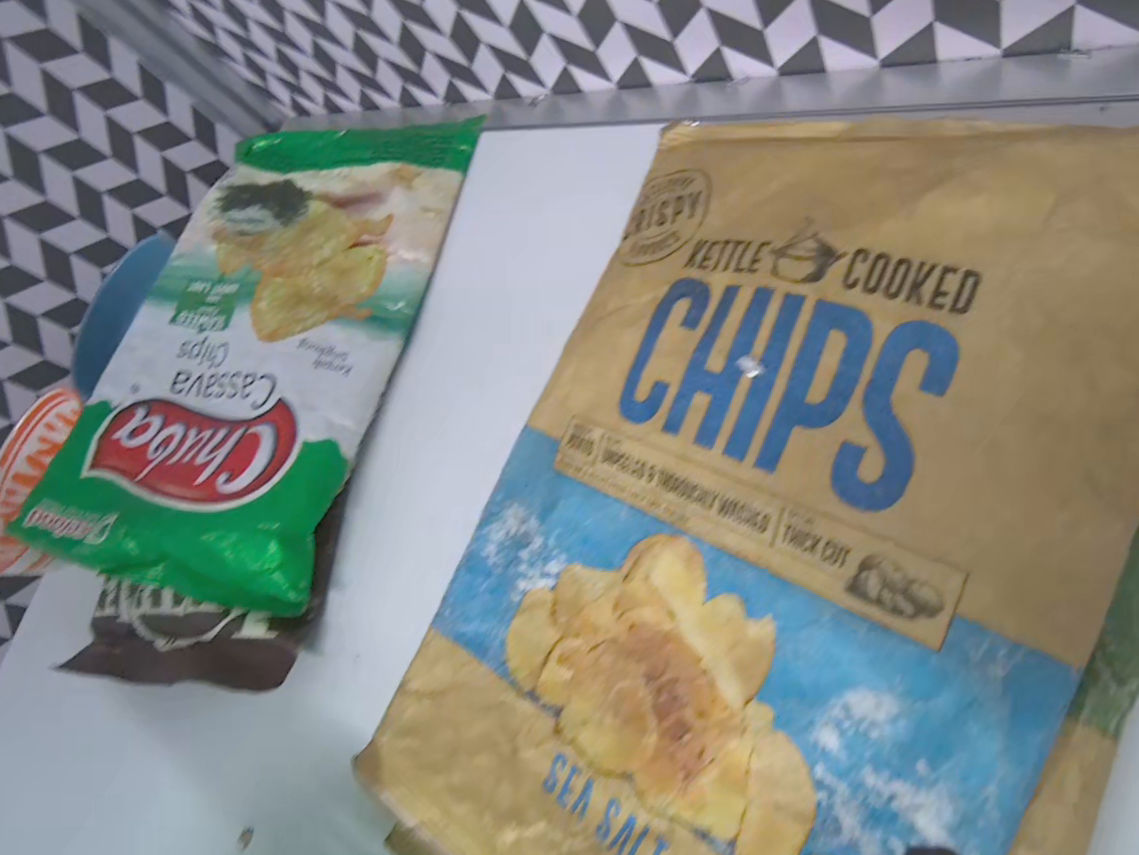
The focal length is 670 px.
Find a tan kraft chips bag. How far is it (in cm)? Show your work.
Position in the image: (759, 646)
Edges: (549, 383), (1092, 649)
Size in pixels = √((1092 - 549)² + (649 - 383)²) = 605 px
True size ≈ 19.5 cm
Distance from the camera = focal length · true size / size in pixels = 670 · 19.5 / 605 = 21.6 cm
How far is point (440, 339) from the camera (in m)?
0.363
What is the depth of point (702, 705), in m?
0.209
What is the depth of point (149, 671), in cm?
34.8
